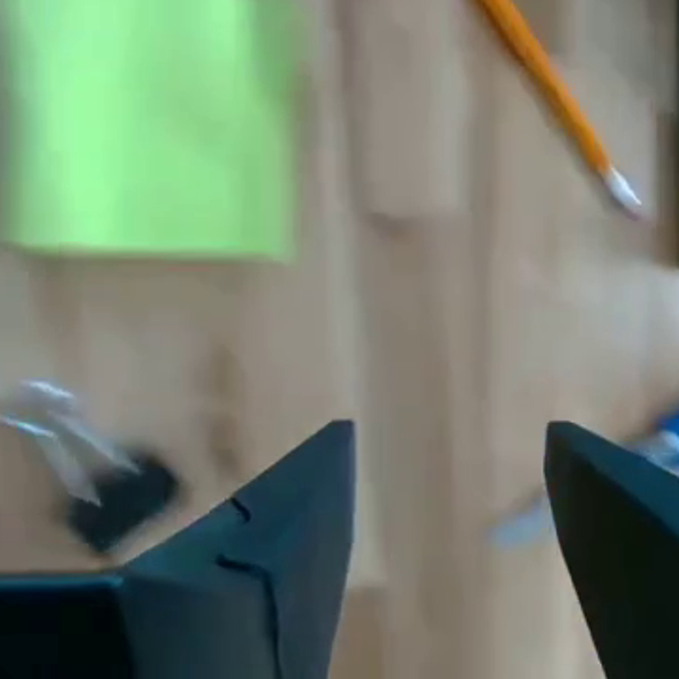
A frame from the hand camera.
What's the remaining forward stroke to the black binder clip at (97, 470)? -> Around 7.1 centimetres forward.
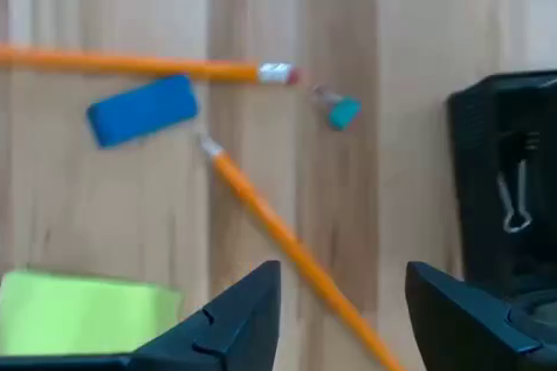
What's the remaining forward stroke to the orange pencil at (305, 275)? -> Around 7.3 centimetres forward.
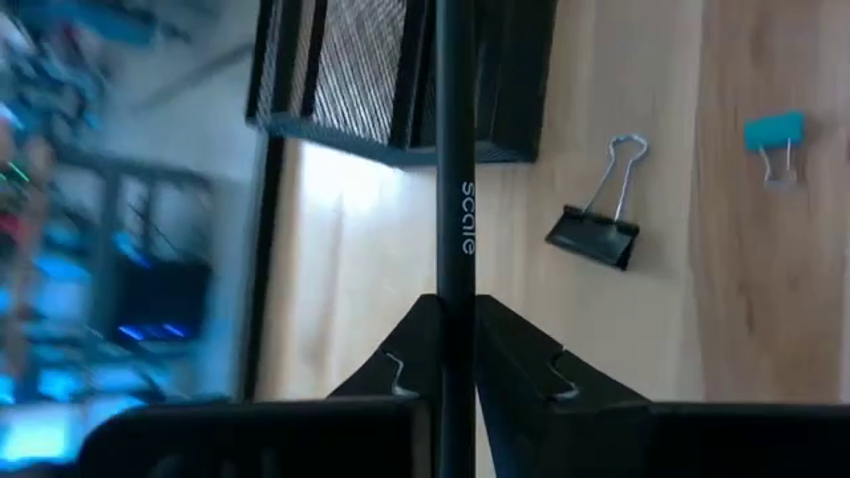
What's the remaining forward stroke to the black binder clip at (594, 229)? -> Around 8.8 centimetres forward.
